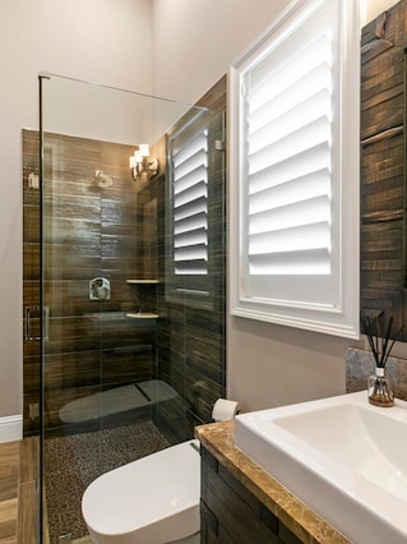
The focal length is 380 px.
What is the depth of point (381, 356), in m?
1.11
